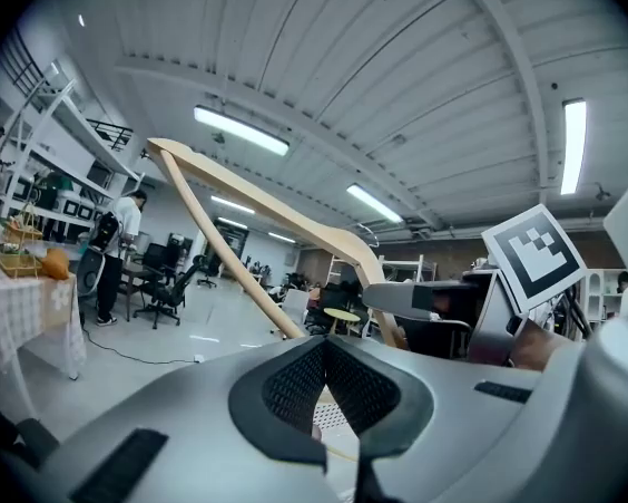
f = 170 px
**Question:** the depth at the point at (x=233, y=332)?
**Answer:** Approximately 2.44 meters

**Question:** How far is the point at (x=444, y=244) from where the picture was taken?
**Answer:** Approximately 2.91 meters

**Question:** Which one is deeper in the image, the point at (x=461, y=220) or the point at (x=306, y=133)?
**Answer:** The point at (x=461, y=220)

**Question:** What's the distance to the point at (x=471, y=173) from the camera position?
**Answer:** Approximately 1.59 meters

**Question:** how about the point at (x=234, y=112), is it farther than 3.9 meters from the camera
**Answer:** No

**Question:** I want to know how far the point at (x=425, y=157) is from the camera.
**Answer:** Approximately 1.72 meters

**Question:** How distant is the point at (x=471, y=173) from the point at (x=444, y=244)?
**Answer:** Approximately 1.73 meters

